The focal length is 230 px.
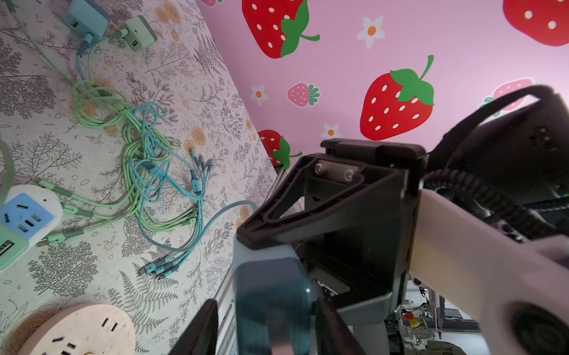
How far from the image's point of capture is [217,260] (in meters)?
0.443

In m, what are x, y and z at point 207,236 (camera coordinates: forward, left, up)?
(0.432, 0.154, -0.108)

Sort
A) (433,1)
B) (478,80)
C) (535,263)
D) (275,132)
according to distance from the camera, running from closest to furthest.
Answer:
1. (535,263)
2. (433,1)
3. (478,80)
4. (275,132)

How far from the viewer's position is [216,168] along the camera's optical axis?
498 millimetres

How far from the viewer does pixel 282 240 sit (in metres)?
0.096

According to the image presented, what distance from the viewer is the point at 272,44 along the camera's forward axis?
2.091ft

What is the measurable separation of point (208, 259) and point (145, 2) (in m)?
0.482

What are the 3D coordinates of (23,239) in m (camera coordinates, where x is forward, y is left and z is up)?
(0.165, 0.211, -0.046)

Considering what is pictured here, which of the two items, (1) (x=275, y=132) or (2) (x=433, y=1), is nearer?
(2) (x=433, y=1)

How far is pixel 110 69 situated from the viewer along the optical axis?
1.092ft

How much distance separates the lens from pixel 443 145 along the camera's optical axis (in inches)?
7.40

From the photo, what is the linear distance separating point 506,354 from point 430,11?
636mm

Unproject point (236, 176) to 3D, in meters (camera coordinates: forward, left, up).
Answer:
(0.559, 0.123, 0.000)

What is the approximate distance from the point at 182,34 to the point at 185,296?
51.2 cm

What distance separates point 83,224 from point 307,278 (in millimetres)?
315

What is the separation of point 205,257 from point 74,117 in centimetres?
28.6

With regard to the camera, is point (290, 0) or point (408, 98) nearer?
point (290, 0)

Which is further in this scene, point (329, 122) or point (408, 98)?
point (329, 122)

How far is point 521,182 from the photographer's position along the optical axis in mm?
147

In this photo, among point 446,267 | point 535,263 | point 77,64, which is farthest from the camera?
point 77,64

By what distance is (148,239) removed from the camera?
32.5 cm

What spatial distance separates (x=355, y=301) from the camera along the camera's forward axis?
0.411ft

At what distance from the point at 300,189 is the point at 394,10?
0.592 m
